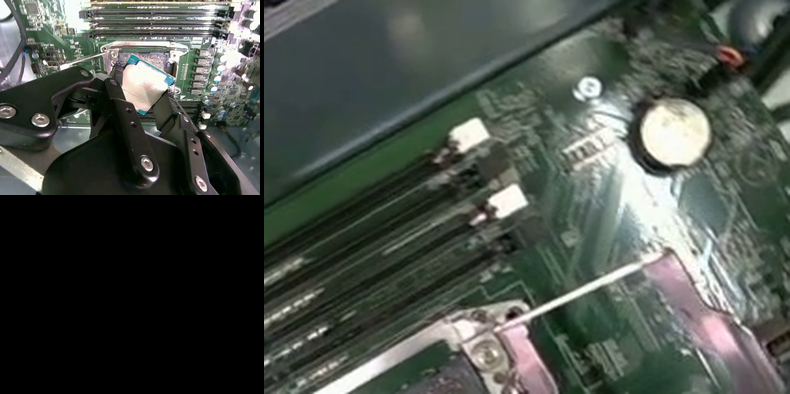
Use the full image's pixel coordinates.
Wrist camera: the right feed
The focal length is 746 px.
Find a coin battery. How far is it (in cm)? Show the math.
Pixel: (673, 132)
Edges: (626, 135), (714, 135)
Apparent span = 714 − 626 = 88 px
Real span ≈ 2.5 cm
Depth = focal length × real span ÷ apparent span = 746 × 2.5 ÷ 88 = 21.2 cm
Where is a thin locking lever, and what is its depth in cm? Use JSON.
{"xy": [584, 288], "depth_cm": 21.5}
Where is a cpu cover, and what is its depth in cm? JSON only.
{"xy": [730, 355], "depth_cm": 21.5}
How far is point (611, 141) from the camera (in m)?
0.217
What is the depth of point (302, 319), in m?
0.209
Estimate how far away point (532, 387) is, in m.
0.206
